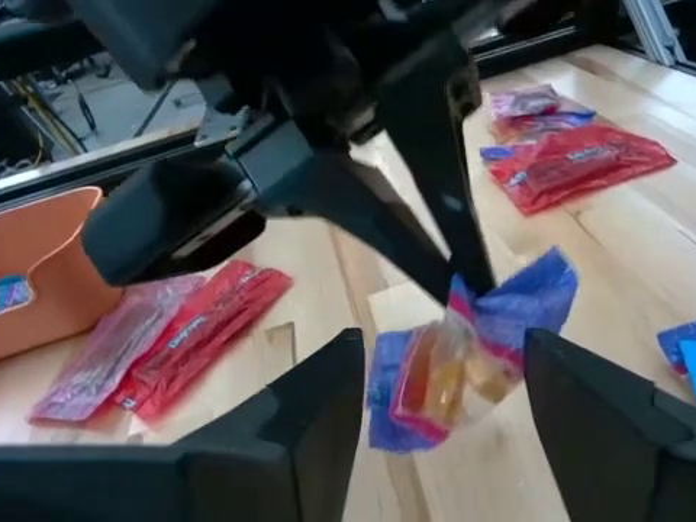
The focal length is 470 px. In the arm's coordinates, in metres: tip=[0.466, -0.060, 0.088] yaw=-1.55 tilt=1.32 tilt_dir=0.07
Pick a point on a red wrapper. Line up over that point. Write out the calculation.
Red wrapper: at (239, 295)
Going straight down, the gripper lands at: (458, 399)
Gap right in the image ≈ -0.128 m
Gap up in the image ≈ 0.144 m
Image right, in the arm's axes = (cos(yaw), sin(yaw)) = (cos(-1.55), sin(-1.55)) = (0.021, -1.000)
Image up, in the arm's axes = (-sin(yaw), cos(yaw)) = (1.000, 0.021)
Move = gap right × image right + gap up × image up = -0.128 × (0.021, -1.000) + 0.144 × (1.000, 0.021) = (0.141, 0.131) m
New position = tip + move = (0.466, -0.060) + (0.141, 0.131) = (0.607, 0.071) m
Distance to move = √(0.141² + 0.131²) = 0.192 m
Lined up already (within 0.02 m)? 0.192 ≥ 0.02, so no
